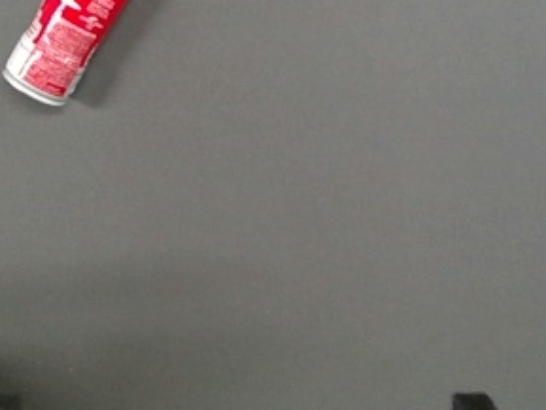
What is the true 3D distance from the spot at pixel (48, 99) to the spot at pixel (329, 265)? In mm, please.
265 mm
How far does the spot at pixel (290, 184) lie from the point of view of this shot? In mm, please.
602 mm
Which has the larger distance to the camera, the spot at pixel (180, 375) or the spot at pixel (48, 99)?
The spot at pixel (180, 375)
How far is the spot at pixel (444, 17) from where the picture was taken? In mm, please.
567 mm
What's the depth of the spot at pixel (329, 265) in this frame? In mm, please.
619 mm
